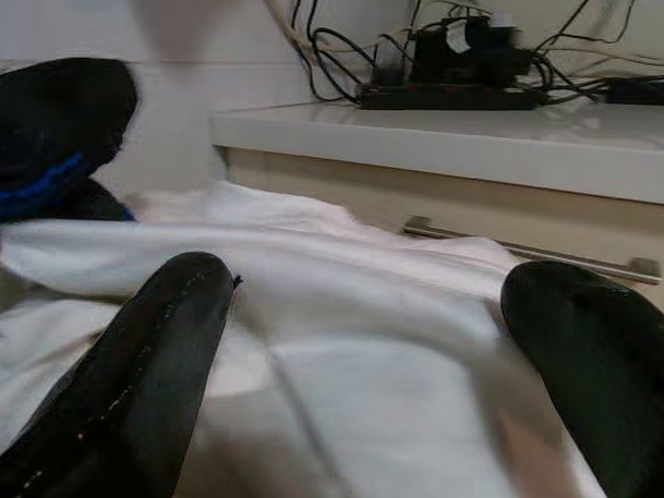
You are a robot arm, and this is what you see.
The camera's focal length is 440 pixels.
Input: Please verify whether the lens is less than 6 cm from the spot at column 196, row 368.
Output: No
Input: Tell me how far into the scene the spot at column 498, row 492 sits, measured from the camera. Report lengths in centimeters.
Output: 8.1 cm
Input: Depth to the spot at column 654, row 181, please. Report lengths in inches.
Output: 11.9 in
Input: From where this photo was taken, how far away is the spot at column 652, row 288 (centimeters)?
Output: 34.0 cm
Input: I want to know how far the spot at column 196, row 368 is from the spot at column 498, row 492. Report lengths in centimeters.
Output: 6.1 cm
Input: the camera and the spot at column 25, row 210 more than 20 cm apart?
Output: No
